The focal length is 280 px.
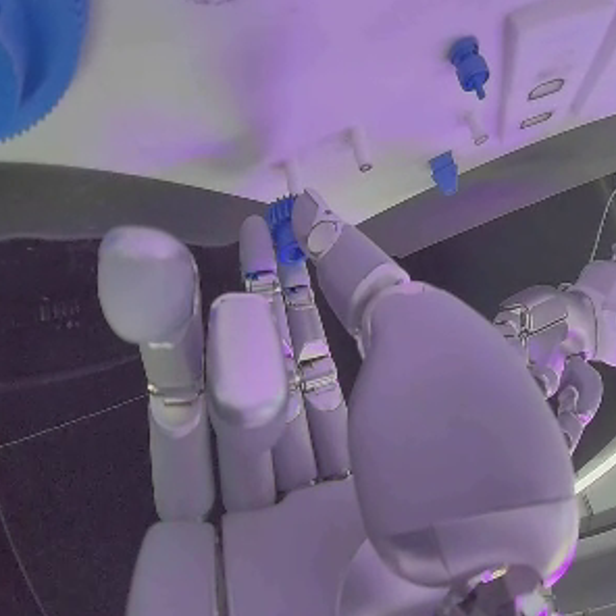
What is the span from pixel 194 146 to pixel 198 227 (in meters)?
0.09

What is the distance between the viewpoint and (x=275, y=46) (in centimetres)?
8.4

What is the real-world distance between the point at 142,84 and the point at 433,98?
0.14 meters

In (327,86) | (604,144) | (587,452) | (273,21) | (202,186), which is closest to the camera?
(273,21)

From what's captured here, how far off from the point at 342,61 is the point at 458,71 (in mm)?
53

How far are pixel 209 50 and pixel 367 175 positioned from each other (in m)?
0.15

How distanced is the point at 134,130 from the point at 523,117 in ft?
0.73

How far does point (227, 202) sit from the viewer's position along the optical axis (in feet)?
0.62

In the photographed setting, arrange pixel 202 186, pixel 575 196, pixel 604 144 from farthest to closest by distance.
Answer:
pixel 575 196
pixel 604 144
pixel 202 186

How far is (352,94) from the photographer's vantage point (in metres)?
0.12

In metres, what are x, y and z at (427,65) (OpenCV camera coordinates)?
(0.051, -0.092, 0.104)

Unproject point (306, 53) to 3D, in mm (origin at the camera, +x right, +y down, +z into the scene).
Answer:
(-4, -76, 90)

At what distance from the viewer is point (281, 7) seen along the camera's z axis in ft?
0.23

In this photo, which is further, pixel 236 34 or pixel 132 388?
pixel 132 388

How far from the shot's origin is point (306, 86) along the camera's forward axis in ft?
0.35

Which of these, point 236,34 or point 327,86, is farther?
point 327,86

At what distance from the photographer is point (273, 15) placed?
0.07 metres

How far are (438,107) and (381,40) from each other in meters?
0.07

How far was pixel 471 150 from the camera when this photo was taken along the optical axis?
0.20 metres

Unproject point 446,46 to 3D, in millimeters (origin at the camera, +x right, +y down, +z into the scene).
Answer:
(56, -93, 92)

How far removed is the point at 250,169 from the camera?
15.7cm

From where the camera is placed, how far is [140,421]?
22.96 inches
